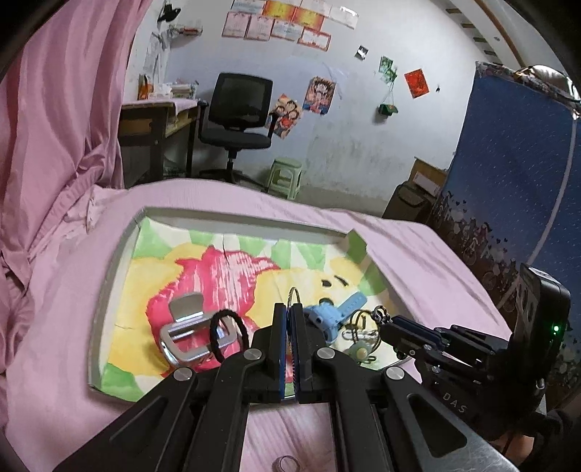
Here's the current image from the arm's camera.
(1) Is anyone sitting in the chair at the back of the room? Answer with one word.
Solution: No
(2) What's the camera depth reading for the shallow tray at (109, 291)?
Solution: 16 cm
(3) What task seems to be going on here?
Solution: Handling small accessories in a tray
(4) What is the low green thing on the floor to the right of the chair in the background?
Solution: A small stool
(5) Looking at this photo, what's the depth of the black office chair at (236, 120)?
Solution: 147 cm
